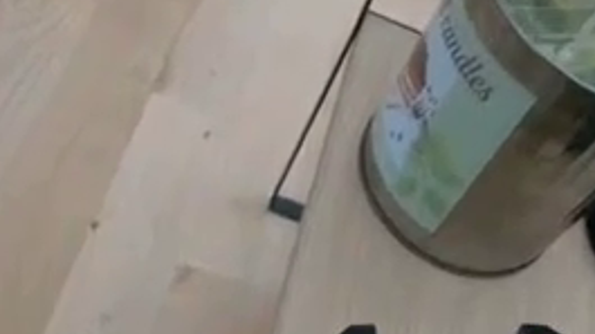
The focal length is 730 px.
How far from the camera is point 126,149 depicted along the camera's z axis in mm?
404

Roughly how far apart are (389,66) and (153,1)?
23.3 cm

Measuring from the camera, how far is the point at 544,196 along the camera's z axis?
0.667ft

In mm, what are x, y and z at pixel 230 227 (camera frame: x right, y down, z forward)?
(-35, 33, 394)

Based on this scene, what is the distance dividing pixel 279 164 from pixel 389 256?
199 millimetres

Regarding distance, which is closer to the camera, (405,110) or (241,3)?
(405,110)

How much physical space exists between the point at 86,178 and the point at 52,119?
40 mm

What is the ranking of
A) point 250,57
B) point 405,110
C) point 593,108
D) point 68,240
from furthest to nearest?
point 250,57
point 68,240
point 405,110
point 593,108

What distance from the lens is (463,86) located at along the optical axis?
7.66 inches

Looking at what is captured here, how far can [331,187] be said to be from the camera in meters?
0.245

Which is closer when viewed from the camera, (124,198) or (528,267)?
(528,267)

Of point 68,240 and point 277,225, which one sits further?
point 277,225

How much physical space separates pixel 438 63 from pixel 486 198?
4.1 centimetres

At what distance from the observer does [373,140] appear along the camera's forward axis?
246 mm

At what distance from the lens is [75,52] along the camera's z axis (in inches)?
16.99

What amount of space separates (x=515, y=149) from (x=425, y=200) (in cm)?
3.9

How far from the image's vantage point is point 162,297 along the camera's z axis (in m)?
0.362

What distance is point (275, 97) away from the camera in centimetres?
45.5

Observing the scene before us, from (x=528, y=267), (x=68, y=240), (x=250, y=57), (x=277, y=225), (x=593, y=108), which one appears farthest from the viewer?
(x=250, y=57)

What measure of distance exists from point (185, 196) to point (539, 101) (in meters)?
0.251

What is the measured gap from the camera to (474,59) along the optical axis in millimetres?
189

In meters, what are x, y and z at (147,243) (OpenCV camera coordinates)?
(-0.075, 0.039, 0.376)

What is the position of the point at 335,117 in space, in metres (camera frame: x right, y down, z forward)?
(0.014, -0.017, 0.264)
